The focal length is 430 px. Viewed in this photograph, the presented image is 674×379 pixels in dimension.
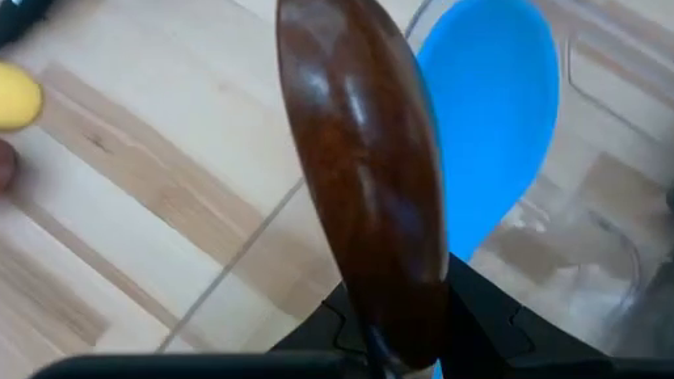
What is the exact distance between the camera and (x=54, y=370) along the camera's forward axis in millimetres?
36

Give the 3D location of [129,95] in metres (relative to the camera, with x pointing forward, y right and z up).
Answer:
(0.271, -0.127, 0.058)

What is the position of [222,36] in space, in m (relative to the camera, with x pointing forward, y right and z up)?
(0.272, -0.071, 0.096)

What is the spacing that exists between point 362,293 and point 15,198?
10.99 inches

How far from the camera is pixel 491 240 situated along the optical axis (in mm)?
229

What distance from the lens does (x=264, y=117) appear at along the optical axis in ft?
0.848

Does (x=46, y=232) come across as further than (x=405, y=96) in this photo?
Yes

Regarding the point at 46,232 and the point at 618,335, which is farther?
the point at 46,232

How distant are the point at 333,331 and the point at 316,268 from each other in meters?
0.175

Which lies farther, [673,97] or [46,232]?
[46,232]

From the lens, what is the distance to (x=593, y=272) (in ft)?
0.720

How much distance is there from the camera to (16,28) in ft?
0.908

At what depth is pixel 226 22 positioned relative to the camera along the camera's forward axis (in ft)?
0.897

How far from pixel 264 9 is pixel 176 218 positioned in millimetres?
139

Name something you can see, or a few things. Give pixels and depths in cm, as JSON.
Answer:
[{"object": "dark wooden spoon", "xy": [367, 155], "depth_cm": 5.9}]

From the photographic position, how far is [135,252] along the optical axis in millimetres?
252

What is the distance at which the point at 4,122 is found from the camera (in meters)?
0.270
